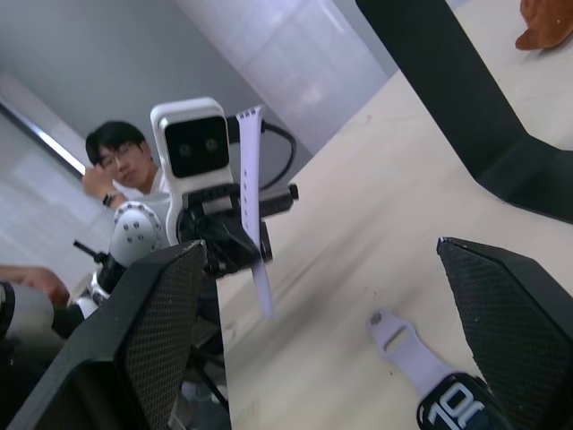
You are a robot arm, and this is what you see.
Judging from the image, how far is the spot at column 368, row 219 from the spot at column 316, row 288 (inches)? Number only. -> 4
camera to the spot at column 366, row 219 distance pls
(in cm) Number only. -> 38
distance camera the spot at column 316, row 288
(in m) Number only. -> 0.35
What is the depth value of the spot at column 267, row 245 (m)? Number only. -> 0.24
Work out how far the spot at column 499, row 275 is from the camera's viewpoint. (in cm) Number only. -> 7
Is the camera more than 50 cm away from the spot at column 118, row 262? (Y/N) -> N
